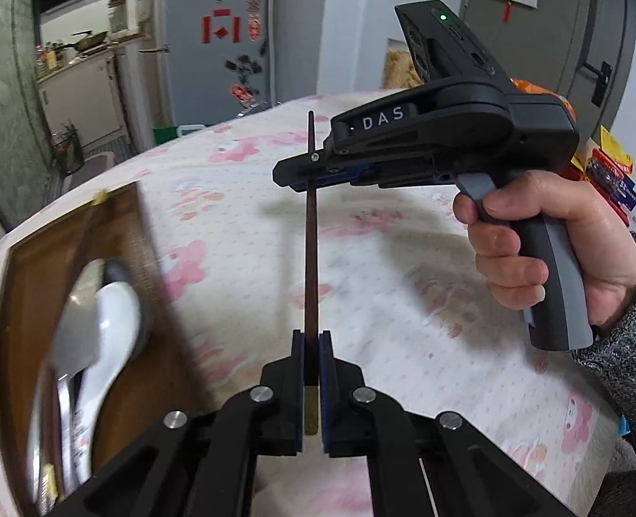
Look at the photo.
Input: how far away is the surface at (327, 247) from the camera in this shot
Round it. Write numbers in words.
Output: Twenty-three centimetres.
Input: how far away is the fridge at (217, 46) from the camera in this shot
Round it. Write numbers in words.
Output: Sixty-nine centimetres.
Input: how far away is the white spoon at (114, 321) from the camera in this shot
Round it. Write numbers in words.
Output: Thirteen centimetres.
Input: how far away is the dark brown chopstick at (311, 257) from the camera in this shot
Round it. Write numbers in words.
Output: Fifteen centimetres.
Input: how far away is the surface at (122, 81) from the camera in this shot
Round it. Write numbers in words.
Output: Ninety-nine centimetres.
